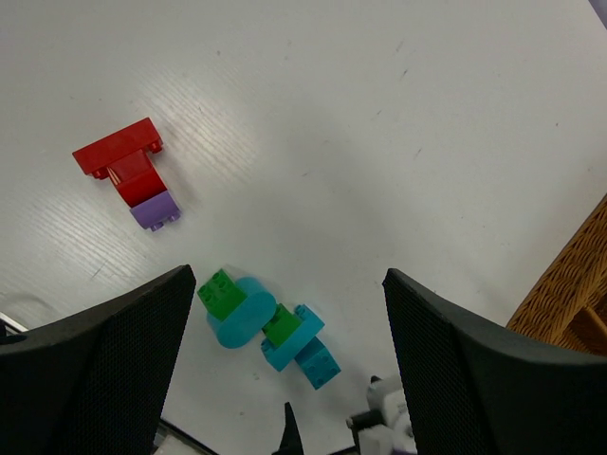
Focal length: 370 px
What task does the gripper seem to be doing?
It seems to be handling toy building bricks on a table, perhaps to pick them up or assemble them.
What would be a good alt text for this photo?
Colourful toy bricks joined into two groups lie on a pale tabletop in front of a gripper's dark fingers, with a brown woven basket at the right edge.
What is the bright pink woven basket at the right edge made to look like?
The basket is brown, not pink.
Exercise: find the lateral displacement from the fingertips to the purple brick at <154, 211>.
4.4 inches left or so.
